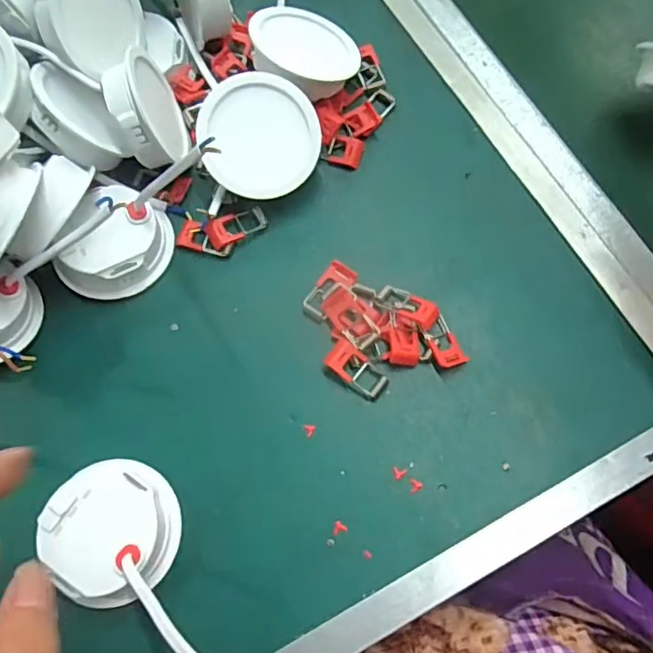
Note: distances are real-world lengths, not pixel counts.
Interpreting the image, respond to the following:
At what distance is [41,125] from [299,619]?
30.5 cm

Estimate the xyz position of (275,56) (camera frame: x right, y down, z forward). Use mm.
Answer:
(-31, -164, 352)

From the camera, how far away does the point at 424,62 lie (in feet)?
1.309

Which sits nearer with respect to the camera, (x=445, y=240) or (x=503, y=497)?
(x=503, y=497)

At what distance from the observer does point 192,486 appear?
31.6cm

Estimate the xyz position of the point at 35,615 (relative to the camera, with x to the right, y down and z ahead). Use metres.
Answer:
(-0.088, 0.087, 0.174)

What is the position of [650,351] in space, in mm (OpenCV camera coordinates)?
(187, 14, 334)

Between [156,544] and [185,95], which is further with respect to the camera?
[185,95]

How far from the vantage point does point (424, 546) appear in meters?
0.304

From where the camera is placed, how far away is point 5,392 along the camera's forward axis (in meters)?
0.336

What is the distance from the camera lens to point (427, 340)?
1.091ft

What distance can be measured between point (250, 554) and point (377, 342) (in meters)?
0.134

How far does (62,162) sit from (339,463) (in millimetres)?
230

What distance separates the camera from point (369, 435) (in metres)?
0.322

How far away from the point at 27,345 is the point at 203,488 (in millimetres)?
135

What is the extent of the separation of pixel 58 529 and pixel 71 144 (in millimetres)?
212

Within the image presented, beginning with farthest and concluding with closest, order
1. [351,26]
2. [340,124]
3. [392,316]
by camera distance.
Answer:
[351,26]
[340,124]
[392,316]

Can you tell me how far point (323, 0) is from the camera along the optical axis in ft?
1.372

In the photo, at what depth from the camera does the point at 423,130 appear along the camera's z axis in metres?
0.383

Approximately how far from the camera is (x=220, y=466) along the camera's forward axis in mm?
319

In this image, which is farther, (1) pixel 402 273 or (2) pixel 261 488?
(1) pixel 402 273

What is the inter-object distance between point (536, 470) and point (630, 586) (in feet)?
0.537

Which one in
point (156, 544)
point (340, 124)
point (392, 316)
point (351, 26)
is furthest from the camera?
point (351, 26)
